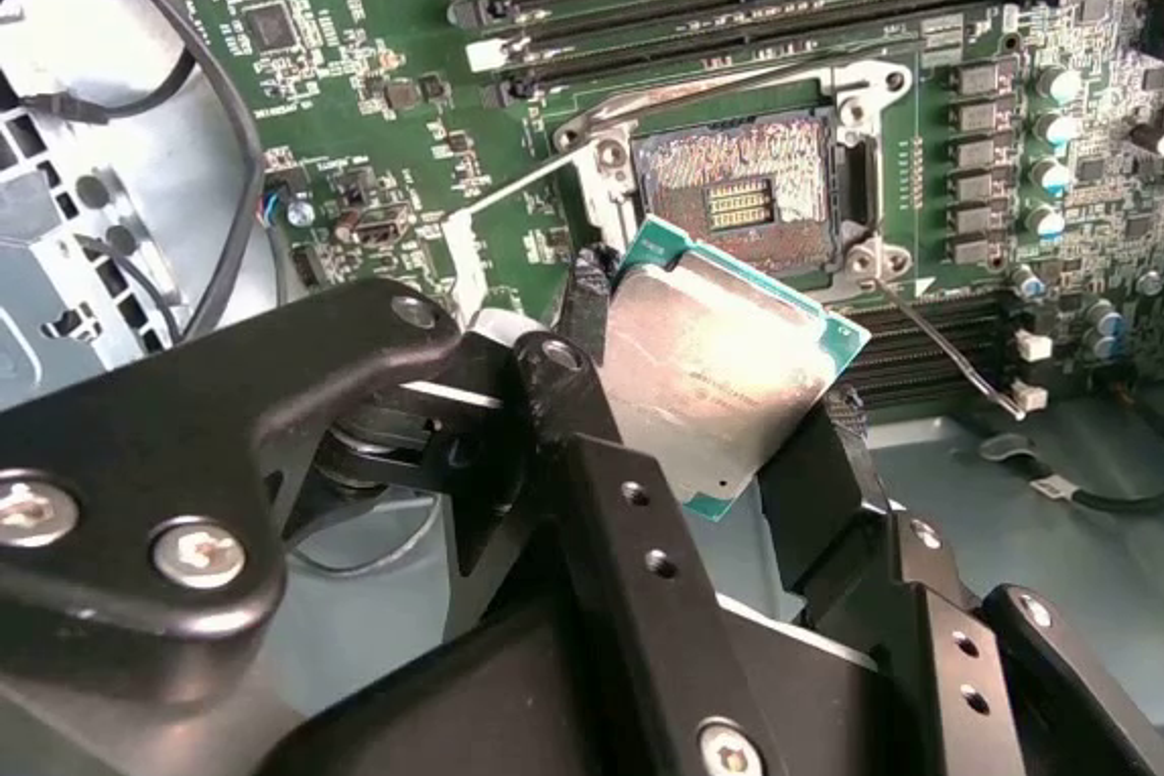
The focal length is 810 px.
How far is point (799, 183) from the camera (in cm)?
24.1
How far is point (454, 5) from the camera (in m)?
0.207
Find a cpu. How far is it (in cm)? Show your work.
Position in the image: (712, 360)
Edge pixels: (612, 290), (792, 430)
Size in pixels = sqrt((792 - 612)**2 + (430 - 290)**2) = 228 px
Real size ~ 4.2 cm
Depth = focal length * real size / size in pixels = 810 * 4.2 / 228 = 14.9 cm
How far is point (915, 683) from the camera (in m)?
0.087
